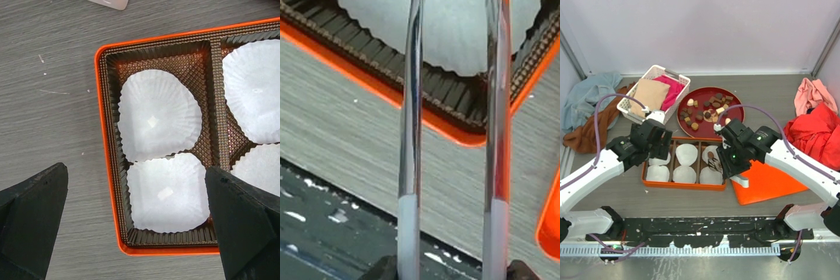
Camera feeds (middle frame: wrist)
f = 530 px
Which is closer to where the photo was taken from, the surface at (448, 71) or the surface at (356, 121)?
The surface at (448, 71).

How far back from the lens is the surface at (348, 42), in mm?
Around 225 millimetres.

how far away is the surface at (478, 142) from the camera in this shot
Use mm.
Around 210 millimetres.

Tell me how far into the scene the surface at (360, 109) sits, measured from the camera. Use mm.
Around 292 millimetres.

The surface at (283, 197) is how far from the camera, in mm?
Around 334 millimetres.

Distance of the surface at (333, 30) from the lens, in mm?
Around 226 millimetres.

